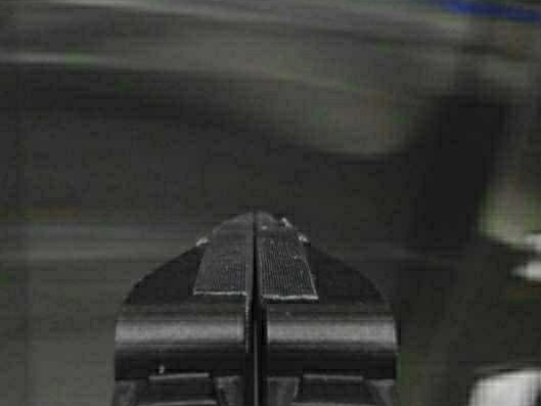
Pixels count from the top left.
How much depth separates the point at x=320, y=130 from the point at x=362, y=262?
Options: 0.17 meters | 0.31 meters | 0.05 meters | 0.09 meters
0.09 meters
I want to know how far the point at x=83, y=122 is from the steel wall seen at x=140, y=128.
Options: 0.02 meters | 0.04 meters
0.04 meters
Let me know the depth of the steel wall seen at x=140, y=128.
Options: 0.25 meters | 0.12 meters | 0.52 meters
0.52 meters
Which is nearest the camera out of the point at x=339, y=35 and the point at x=536, y=284?
Options: the point at x=339, y=35 | the point at x=536, y=284
the point at x=339, y=35
Estimate the real-world distance between the point at x=273, y=197 and the point at x=66, y=54.
Options: 0.44 meters | 0.22 meters
0.22 meters
In this picture, how far from the camera is the point at x=83, y=122?
Options: 0.50 meters | 0.35 meters
0.50 meters
